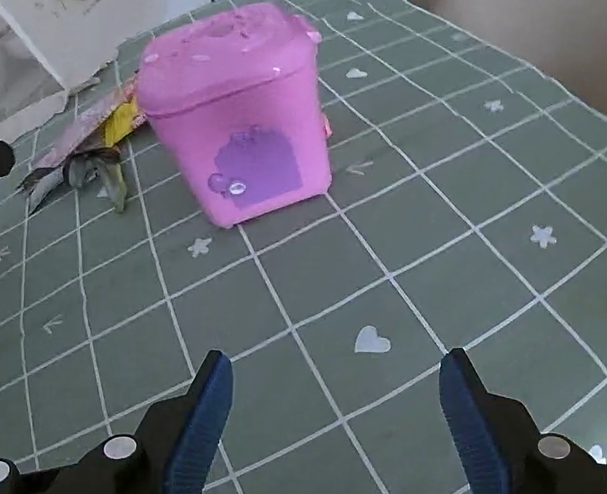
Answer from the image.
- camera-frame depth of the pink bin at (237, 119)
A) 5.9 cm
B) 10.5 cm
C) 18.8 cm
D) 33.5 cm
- C) 18.8 cm
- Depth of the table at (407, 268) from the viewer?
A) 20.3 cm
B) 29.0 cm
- A) 20.3 cm
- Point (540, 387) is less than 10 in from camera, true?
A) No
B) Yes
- B) Yes
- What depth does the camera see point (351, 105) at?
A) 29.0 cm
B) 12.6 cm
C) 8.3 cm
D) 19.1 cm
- A) 29.0 cm
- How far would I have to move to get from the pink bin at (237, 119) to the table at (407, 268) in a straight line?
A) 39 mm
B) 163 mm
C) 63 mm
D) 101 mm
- D) 101 mm
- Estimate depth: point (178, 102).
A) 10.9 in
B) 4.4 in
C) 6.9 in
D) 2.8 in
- C) 6.9 in
